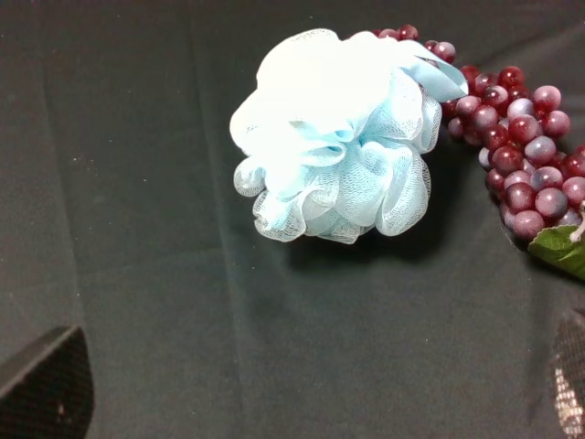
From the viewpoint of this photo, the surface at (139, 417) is 33.6 cm away.
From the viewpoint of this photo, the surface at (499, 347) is 35.0 cm away.
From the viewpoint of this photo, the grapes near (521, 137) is 37.2 cm away.
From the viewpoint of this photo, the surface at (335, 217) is 34.9 cm away.
